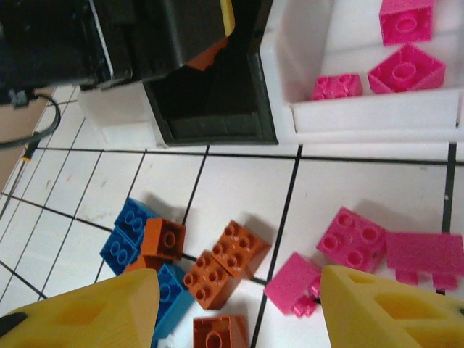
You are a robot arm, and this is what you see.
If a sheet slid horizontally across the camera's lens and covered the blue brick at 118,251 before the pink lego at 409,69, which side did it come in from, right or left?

left

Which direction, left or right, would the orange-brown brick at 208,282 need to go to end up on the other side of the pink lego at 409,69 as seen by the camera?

right

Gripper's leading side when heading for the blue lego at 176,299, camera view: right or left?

left

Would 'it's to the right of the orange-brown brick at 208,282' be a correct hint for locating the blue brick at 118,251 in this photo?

no

